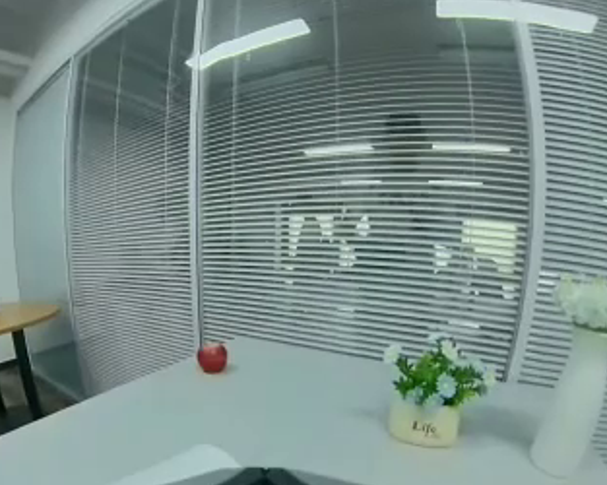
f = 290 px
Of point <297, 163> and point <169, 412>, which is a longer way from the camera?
point <297, 163>

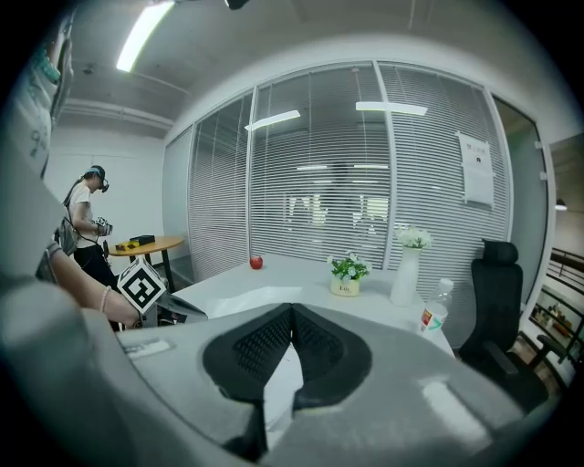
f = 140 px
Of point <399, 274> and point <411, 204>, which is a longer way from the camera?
point <411, 204>

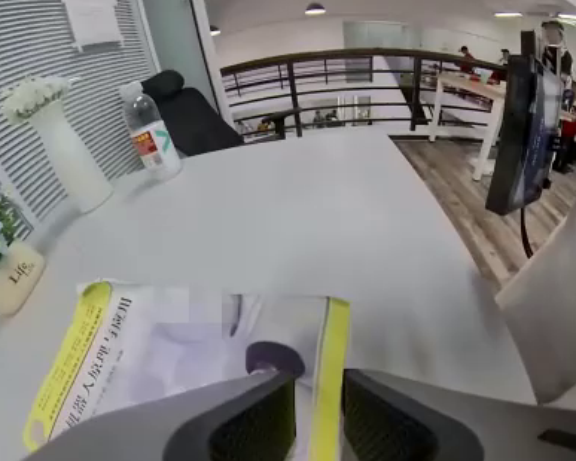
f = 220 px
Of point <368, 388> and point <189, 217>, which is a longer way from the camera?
point <189, 217>

